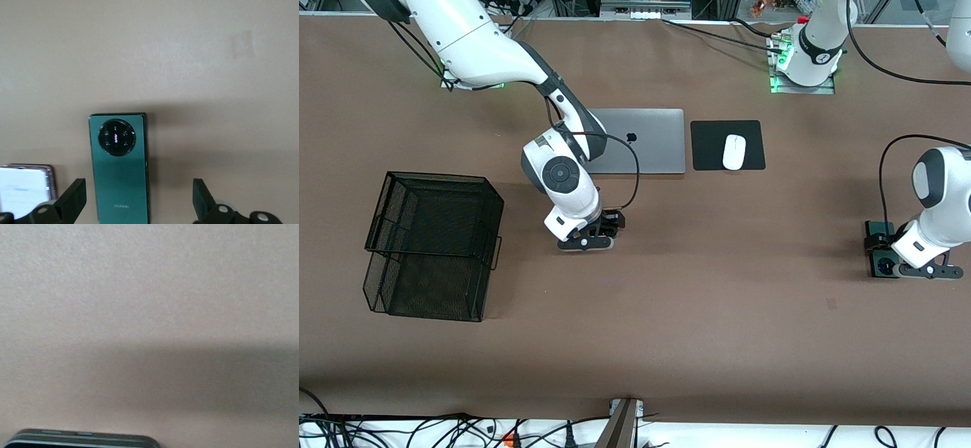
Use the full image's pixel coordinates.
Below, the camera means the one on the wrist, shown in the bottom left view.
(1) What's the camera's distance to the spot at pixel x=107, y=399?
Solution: 16.7 cm.
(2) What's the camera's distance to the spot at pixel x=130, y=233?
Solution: 16.0 cm.
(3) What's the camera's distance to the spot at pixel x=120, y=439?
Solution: 16.1 cm.
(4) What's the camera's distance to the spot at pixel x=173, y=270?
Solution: 16.1 cm.
